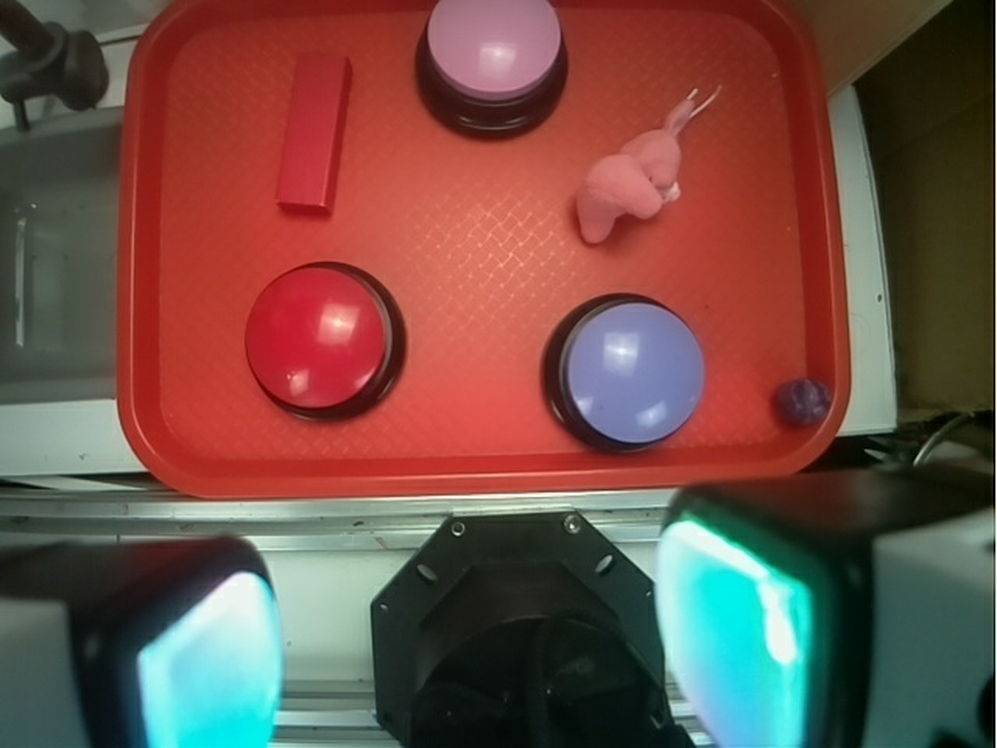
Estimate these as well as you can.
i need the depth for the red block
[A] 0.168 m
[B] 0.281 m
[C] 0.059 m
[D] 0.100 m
B
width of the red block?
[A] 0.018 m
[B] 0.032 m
B
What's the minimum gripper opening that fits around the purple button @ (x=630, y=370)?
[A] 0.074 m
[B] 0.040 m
A
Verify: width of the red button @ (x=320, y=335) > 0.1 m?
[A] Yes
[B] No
B
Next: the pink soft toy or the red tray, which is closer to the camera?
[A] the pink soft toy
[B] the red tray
A
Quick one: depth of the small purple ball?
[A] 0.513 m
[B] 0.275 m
B
